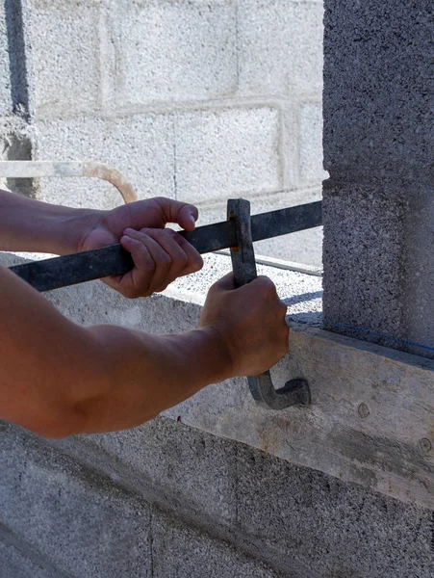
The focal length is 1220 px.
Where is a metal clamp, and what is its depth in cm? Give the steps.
Location: (244, 277)
Edges: (231, 200), (283, 408)
Span in the image = √((283 - 231)² + (408 - 200)²) = 214 px
Real span ≈ 29.3 cm
Depth = focal length × real span / span in the image = 1220 × 29.3 / 214 = 167.0 cm
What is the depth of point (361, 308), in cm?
168.1
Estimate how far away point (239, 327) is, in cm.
160.5
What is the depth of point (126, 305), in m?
1.996
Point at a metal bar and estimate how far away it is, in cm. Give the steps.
Location: (198, 239)
Edges: (16, 274), (319, 213)
Span in the image = √((319 - 16)² + (274 - 213)²) = 309 px
Real span ≈ 40.1 cm
Depth = focal length × real span / span in the image = 1220 × 40.1 / 309 = 158.3 cm
